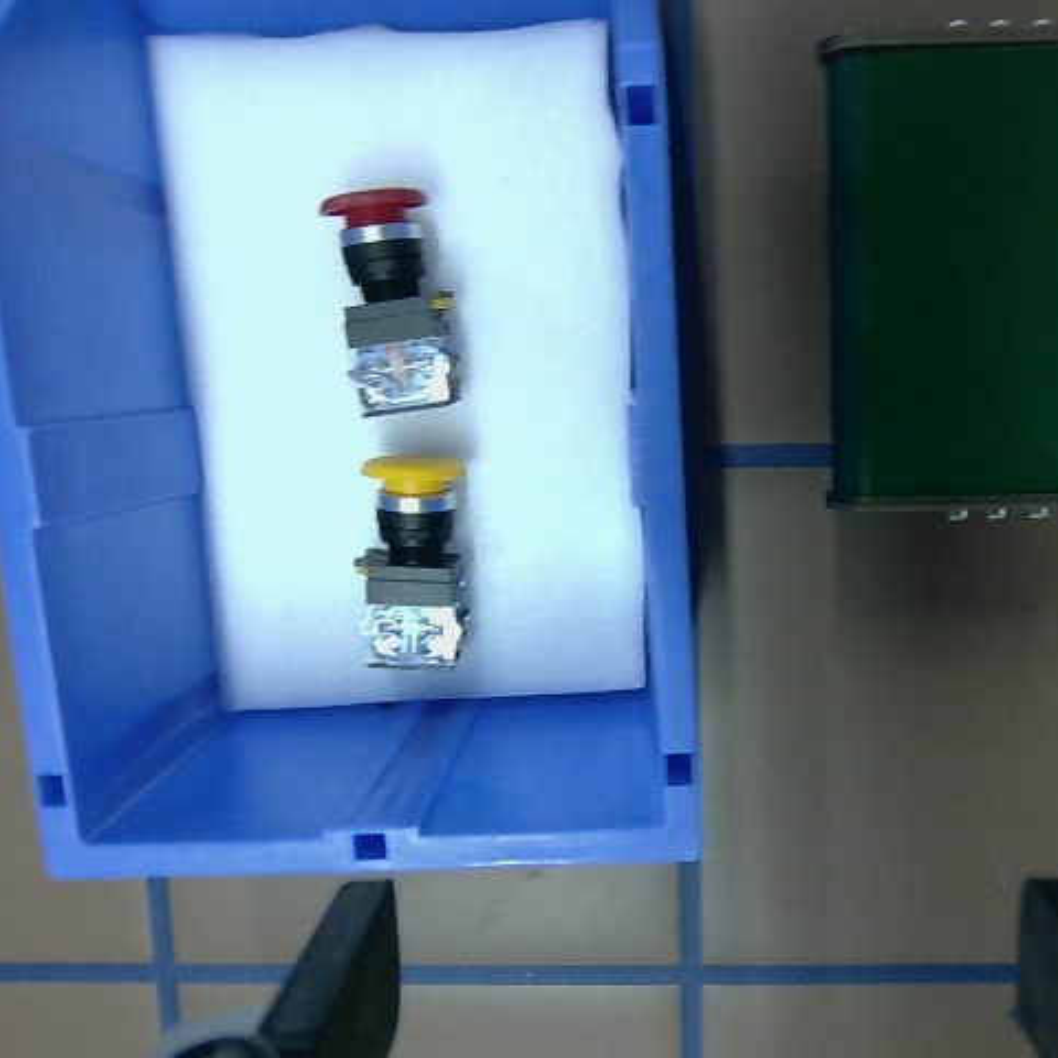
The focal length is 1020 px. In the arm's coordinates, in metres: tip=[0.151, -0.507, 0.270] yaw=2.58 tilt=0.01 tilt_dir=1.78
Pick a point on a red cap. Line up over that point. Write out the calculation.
Red cap: at (384, 203)
Going straight down, the gripper lands at: (677, 645)
Offset right in the image ≈ -0.102 m
Offset up in the image ≈ 0.153 m
Image right, in the arm's axes = (cos(yaw), sin(yaw)) = (cos(2.58), sin(2.58)) = (-0.846, 0.533)
Image up, in the arm's axes = (-sin(yaw), cos(yaw)) = (-0.533, -0.846)
Move = offset right × image right + offset up × image up = -0.102 × (-0.846, 0.533) + 0.153 × (-0.533, -0.846) = (0.005, -0.184) m
New position = tip + move = (0.151, -0.507) + (0.005, -0.184) = (0.156, -0.691) m
Length of the move = √(0.005² + (-0.184)²) = 0.184 m
Lined up before moving (within 0.02 m)? 0.184 ≥ 0.02, so no
